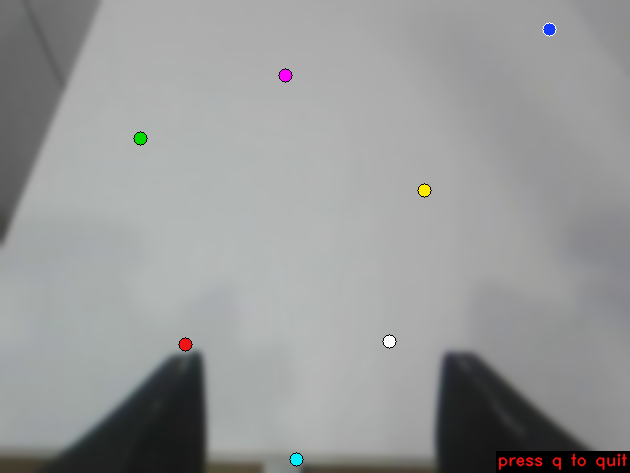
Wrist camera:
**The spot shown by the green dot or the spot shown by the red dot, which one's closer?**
the spot shown by the red dot

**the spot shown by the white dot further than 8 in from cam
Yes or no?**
yes

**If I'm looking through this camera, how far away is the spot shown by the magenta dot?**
about 15.7 in

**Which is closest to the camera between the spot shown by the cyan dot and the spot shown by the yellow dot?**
the spot shown by the cyan dot

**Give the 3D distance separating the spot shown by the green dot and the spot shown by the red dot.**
about 5.6 in

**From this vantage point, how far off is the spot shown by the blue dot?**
about 17.1 in

